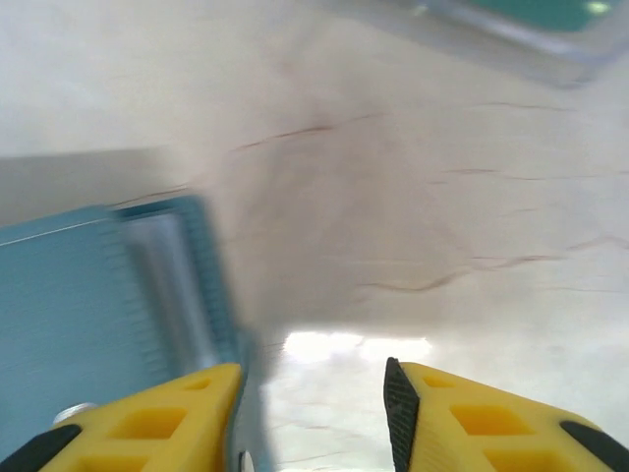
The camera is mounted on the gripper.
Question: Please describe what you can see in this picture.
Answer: A yellow gripper with dark pads is held above a pale surface with reddish-brown veins. A blurry teal item with a silvery strip is at the left, and part of a clear-edged item with green inside shows at the top right. Bright light reflects off the surface near the gripper.

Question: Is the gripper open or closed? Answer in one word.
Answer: Open

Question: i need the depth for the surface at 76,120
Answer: 10.3 centimeters.

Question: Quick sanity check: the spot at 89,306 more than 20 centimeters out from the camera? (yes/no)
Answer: No.

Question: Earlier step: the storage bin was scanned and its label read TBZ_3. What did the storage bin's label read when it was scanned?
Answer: TBZ_3

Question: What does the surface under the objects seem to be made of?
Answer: Marble or a marble-look material

